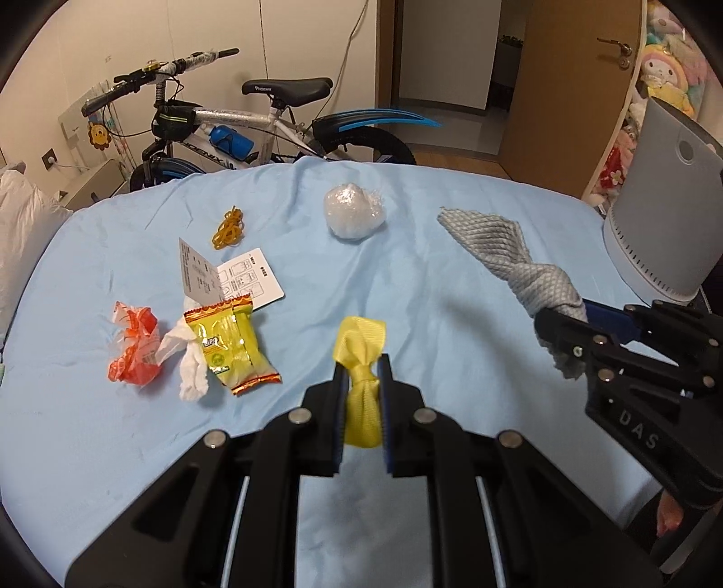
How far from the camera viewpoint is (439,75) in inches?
76.43

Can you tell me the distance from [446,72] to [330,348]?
2819mm

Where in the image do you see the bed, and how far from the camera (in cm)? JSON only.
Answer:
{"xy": [452, 362], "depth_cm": 23.7}

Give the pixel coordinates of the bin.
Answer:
(664, 213)

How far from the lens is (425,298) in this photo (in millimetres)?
278

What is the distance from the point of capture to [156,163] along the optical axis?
0.67 meters

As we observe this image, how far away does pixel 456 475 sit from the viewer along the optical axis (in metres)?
0.05

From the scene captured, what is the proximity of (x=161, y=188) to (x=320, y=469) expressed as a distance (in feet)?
2.05

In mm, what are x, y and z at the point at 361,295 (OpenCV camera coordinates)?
(-2, 1, 280)

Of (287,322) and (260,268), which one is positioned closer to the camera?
(287,322)

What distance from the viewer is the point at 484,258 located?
0.522 ft

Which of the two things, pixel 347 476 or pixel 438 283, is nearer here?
pixel 347 476

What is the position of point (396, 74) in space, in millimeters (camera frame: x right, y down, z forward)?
(303, -2031, 1968)

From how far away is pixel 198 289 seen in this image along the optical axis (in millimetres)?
229

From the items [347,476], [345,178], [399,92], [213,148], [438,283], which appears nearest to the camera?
[347,476]

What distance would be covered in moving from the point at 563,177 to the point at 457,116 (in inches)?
65.39

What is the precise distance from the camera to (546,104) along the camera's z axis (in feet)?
2.94

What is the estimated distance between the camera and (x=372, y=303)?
27.5 centimetres

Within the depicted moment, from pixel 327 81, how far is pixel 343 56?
28.5 centimetres
